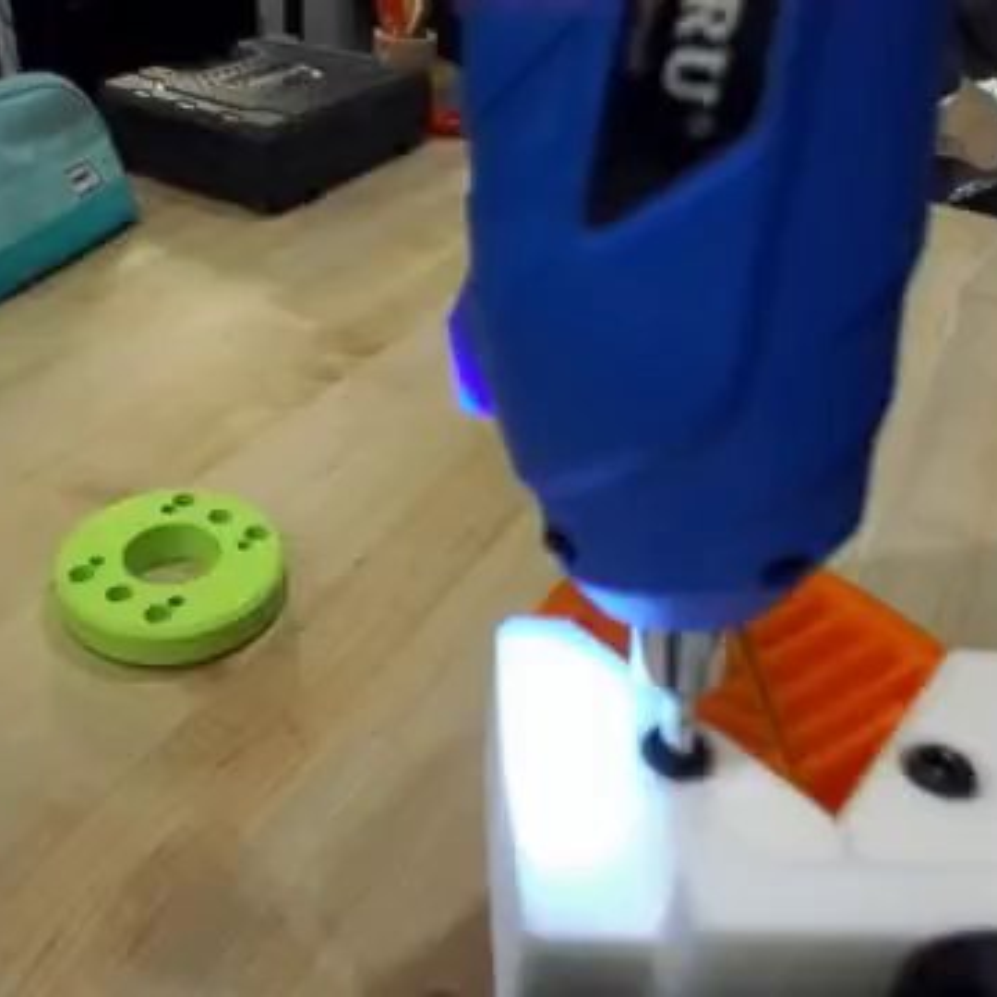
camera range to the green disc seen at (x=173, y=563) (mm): 419
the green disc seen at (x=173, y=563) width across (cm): 8.6
